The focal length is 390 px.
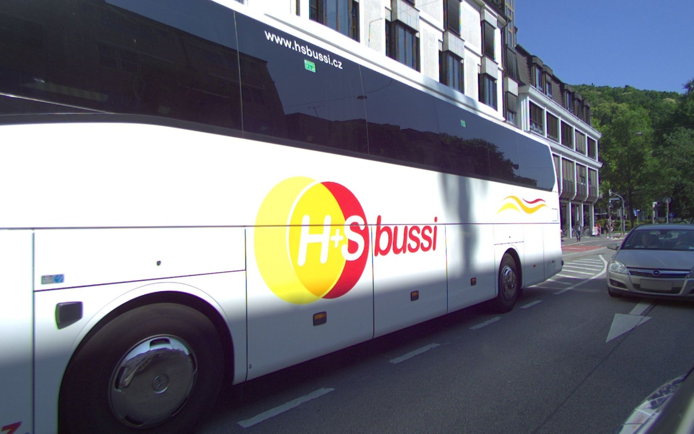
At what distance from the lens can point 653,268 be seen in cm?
735

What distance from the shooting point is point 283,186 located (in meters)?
3.43

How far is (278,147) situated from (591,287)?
9.02 meters

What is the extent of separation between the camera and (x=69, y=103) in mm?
2262

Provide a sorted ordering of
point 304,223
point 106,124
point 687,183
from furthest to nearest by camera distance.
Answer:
point 687,183
point 304,223
point 106,124

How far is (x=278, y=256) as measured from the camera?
130 inches

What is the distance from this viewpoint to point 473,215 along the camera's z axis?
6012mm

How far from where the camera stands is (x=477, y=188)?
20.2 ft

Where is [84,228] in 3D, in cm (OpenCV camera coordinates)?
(-158, 7, 230)

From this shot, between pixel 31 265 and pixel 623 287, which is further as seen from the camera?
pixel 623 287

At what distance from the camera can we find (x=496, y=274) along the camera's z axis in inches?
255

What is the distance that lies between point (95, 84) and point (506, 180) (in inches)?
249

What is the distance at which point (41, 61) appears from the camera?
2139 mm

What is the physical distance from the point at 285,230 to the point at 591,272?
40.5 ft

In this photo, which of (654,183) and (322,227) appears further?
(654,183)

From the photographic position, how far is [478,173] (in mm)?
6050

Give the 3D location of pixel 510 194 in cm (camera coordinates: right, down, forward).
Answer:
(293, -39, 709)

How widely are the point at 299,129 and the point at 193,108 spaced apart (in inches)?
42.5

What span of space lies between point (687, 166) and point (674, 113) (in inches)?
442

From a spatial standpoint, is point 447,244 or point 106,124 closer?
point 106,124

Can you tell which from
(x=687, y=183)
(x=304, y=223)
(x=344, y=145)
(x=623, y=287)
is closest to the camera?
(x=304, y=223)

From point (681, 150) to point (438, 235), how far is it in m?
77.9

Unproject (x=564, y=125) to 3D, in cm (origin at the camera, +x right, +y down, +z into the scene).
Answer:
(1980, -805, 3619)
